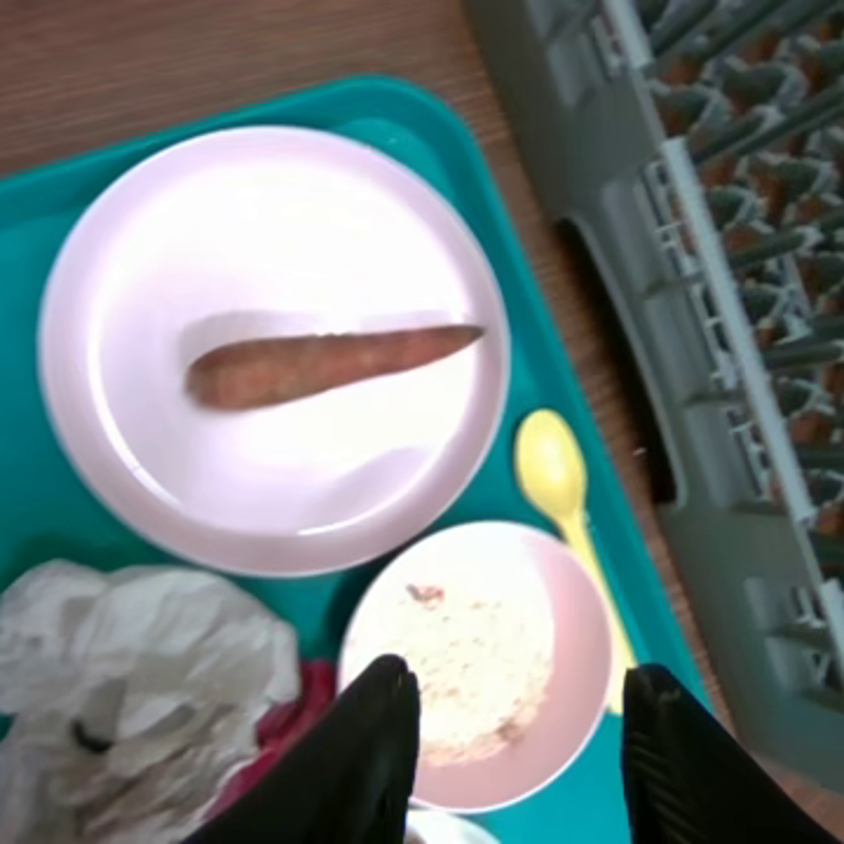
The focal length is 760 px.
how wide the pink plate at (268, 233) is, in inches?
7.4 inches
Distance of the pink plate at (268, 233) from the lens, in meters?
0.327 meters
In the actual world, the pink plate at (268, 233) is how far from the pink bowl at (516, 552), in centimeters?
17.7 centimeters
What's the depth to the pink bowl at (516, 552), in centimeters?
34.3 centimeters
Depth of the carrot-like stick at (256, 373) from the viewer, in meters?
0.299 meters
